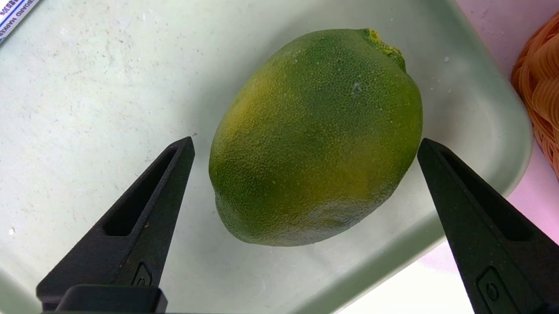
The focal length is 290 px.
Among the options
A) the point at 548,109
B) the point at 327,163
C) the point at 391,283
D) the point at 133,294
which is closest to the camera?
the point at 133,294

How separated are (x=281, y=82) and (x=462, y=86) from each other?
9.4 centimetres

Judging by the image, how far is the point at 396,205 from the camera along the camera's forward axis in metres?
0.146

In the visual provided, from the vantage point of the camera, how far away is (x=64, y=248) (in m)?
0.156

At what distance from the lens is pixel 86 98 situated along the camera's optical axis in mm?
137

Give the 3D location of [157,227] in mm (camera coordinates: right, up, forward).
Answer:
(-35, -20, 84)

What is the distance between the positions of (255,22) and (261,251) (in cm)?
11.2

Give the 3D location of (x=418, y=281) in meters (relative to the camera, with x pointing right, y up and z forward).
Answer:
(0.076, -0.068, 0.158)

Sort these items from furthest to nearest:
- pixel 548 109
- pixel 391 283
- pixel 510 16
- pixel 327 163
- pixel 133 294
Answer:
pixel 391 283
pixel 510 16
pixel 548 109
pixel 327 163
pixel 133 294

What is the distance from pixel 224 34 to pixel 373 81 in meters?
0.076

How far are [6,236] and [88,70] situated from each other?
103 millimetres

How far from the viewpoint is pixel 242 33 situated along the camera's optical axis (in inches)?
5.09

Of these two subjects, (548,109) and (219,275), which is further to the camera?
(219,275)

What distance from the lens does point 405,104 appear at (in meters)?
0.087

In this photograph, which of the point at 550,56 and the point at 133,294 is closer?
the point at 133,294

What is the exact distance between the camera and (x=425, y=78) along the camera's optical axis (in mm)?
132

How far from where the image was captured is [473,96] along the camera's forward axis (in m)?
0.133

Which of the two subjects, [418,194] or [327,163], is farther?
[418,194]

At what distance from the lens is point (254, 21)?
5.04 inches

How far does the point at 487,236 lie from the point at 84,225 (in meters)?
0.175

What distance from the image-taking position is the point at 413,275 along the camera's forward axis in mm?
157

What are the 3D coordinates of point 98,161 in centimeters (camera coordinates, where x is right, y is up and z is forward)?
(-9.0, -0.2, 14.4)

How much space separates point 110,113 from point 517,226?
16.1 cm
